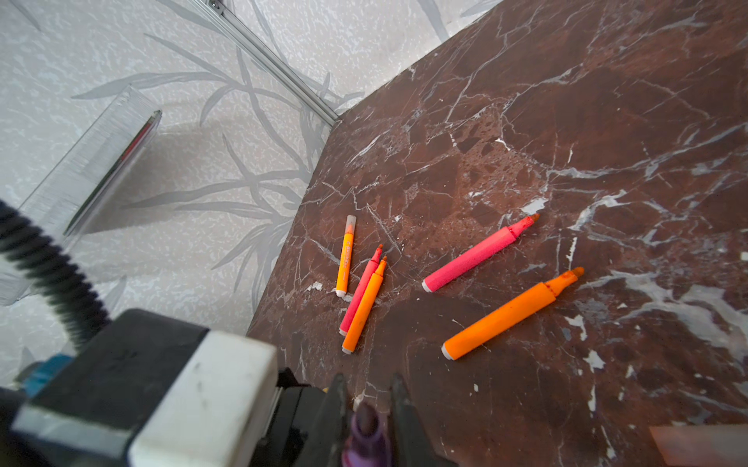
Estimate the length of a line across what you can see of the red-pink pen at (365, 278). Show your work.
True size ≈ 12.0 cm
Edge pixels: (341, 332), (381, 245)
Size in the image = √((381 - 341)² + (332 - 245)²) = 96 px
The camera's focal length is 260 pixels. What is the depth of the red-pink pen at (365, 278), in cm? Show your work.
Depth = focal length × true size / size in the image = 260 × 12.0 / 96 = 32.5 cm
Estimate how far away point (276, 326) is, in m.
0.499
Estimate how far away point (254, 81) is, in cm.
68.7
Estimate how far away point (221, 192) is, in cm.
62.9
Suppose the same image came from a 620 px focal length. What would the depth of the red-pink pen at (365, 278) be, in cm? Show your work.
Depth = focal length × true size / size in the image = 620 × 12.0 / 96 = 77.5 cm
